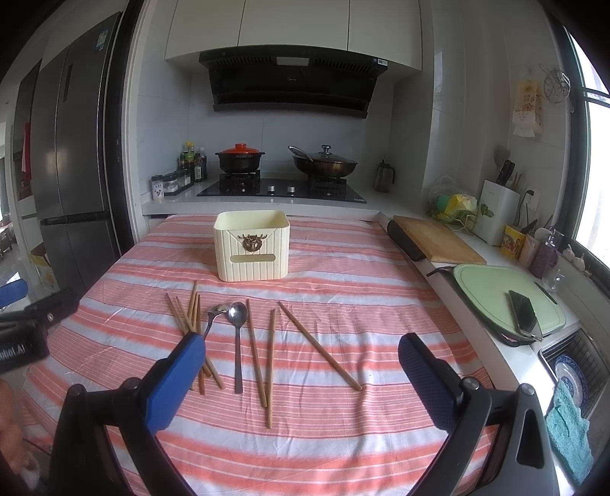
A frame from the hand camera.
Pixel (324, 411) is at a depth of 26.5 centimeters.
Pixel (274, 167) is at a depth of 133.5 centimeters.
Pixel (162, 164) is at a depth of 95.8 centimeters.
